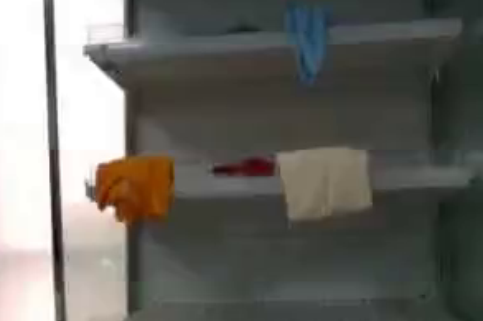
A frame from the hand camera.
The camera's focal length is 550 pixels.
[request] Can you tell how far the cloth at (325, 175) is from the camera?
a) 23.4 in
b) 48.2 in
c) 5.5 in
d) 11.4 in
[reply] b
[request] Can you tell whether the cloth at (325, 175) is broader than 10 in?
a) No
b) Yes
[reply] a
